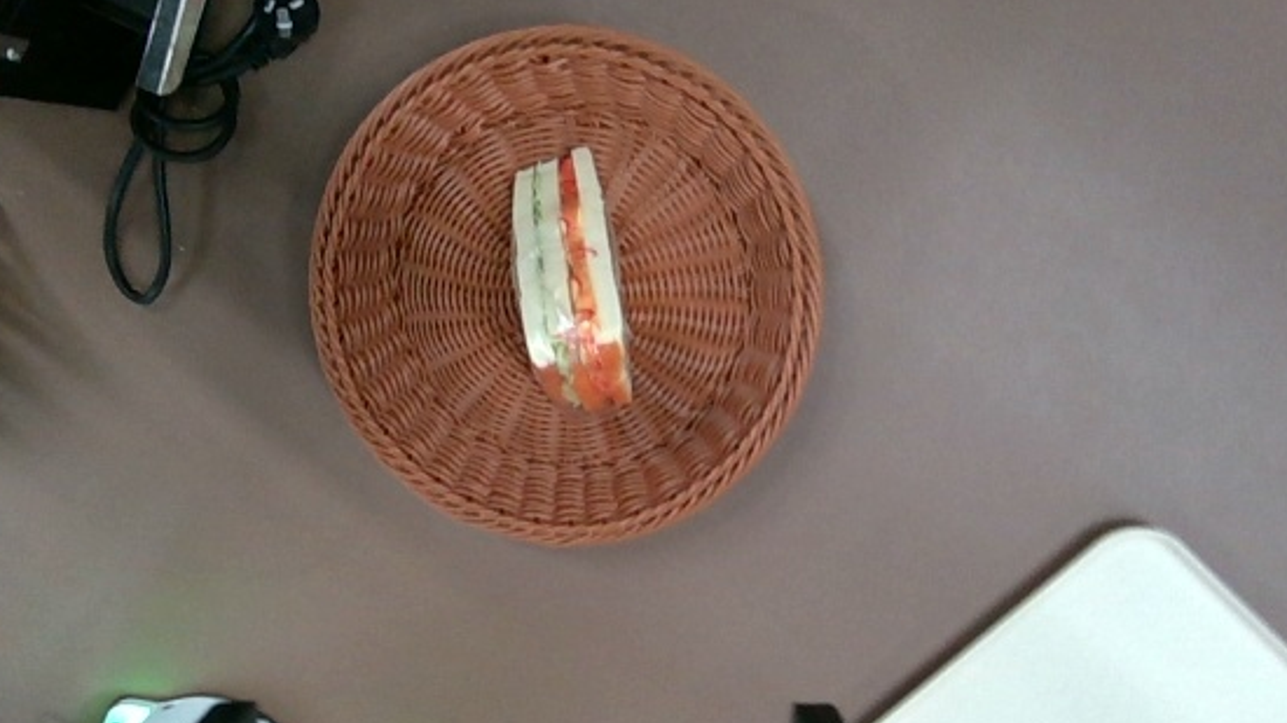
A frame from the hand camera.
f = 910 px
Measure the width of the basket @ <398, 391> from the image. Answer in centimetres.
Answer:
Approx. 29.0 centimetres
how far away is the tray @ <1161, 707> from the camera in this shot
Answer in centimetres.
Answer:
Approx. 58.0 centimetres
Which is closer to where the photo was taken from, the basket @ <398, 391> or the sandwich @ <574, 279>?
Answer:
The sandwich
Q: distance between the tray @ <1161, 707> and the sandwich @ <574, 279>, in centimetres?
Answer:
Approx. 46.7 centimetres
